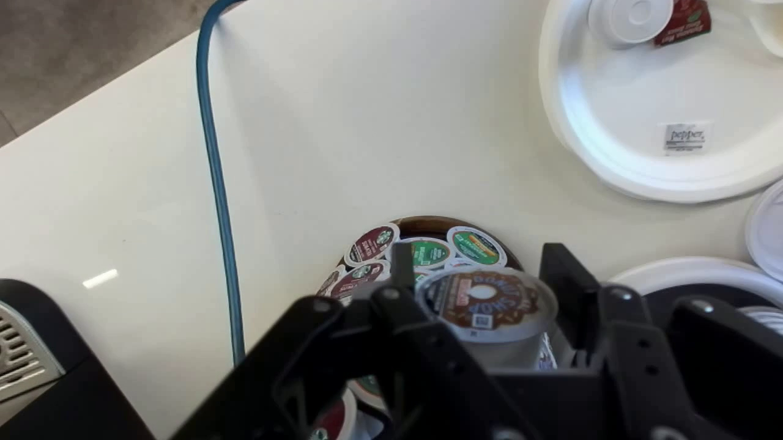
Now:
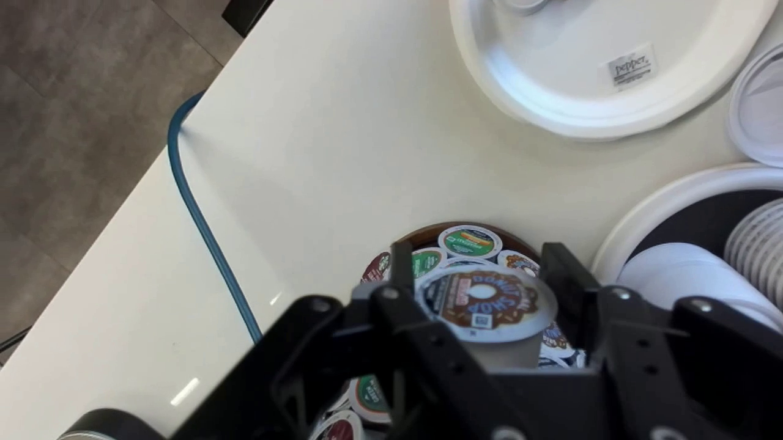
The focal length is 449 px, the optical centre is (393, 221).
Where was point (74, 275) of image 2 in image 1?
[39, 132]
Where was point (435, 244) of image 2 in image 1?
[443, 238]
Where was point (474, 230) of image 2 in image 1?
[482, 236]
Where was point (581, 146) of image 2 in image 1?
[609, 193]
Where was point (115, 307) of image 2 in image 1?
[74, 181]
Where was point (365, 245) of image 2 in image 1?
[368, 214]
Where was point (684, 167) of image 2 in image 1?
[691, 247]
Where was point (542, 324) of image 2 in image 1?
moved
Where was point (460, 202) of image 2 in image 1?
[475, 204]
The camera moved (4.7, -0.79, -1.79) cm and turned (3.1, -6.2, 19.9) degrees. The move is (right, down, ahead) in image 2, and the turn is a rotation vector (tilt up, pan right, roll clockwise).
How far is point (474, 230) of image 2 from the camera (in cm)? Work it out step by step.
Same point in image 1: (482, 236)
Lens distortion: small
Corrected for the turn = (482, 236) rotated by (-3.1, 6.2, -19.9) degrees = (537, 220)
Parallax in x = 537 - 474 = 63 px
Pixels from centre = 537 - 393 = 144 px
Depth = (focal length · move right - pixels from centre · move ahead) / parallax = (449 · 4.7 - 144 · (-1.79)) / 63 = (2110.3 - (-257.76)) / 63 = 2368.06 / 63 = 37.6 cm
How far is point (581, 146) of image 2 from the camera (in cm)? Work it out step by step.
Same point in image 1: (609, 193)
Lens distortion: small
Corrected for the turn = (609, 193) rotated by (-3.1, 6.2, -19.9) degrees = (650, 132)
Parallax in x = 650 - 581 = 69 px
Pixels from centre = 650 - 393 = 257 px
Depth = (focal length · move right - pixels from centre · move ahead) / parallax = (449 · 4.7 - 257 · (-1.79)) / 69 = (2110.3 - (-460.03)) / 69 = 2570.33 / 69 = 37.3 cm
